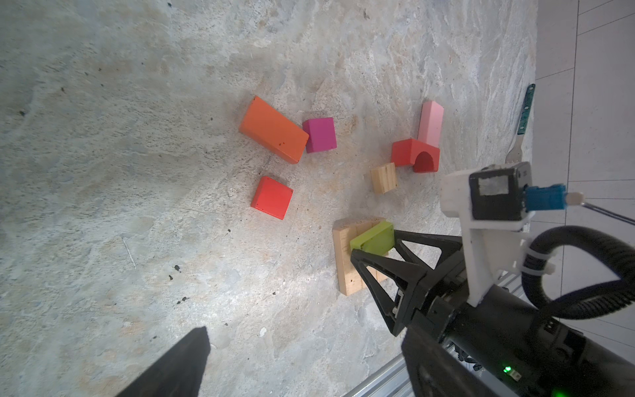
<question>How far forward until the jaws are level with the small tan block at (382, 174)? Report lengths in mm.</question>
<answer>roughly 201 mm</answer>
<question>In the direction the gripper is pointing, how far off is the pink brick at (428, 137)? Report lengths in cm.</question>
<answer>roughly 25.7 cm</answer>
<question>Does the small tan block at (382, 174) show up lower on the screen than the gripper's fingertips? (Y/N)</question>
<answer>N</answer>
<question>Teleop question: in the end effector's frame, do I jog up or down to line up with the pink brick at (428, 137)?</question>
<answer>up</answer>
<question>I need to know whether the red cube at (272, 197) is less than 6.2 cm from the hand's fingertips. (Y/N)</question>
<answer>N</answer>
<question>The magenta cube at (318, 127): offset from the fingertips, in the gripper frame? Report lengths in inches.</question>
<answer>0.6 in right, then 2.3 in up, then 6.8 in forward</answer>
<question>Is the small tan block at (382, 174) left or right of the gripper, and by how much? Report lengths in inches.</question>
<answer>3.8 in right</answer>
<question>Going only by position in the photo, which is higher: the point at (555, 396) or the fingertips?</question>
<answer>the fingertips</answer>
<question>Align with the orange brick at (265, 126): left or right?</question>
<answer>left</answer>
